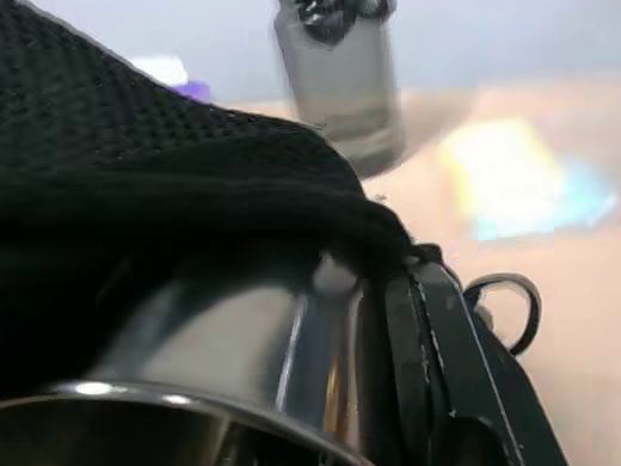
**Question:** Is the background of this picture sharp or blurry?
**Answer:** The background is quite blurry.

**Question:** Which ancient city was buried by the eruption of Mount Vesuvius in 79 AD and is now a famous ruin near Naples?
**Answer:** That city was Pompeii.

**Question:** distance from camera to the spot at pixel (x=499, y=210)? Spell it out.
**Answer:** twenty-seven centimetres

**Question:** i need the depth for the metal cup near (x=229, y=376)
Spell it out.
**Answer:** five centimetres

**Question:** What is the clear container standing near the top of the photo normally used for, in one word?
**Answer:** Storage

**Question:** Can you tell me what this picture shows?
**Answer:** A shiny metal container and some black textured fabric fill the foreground, with a clear container and a few colourful items on a pale surface behind them.

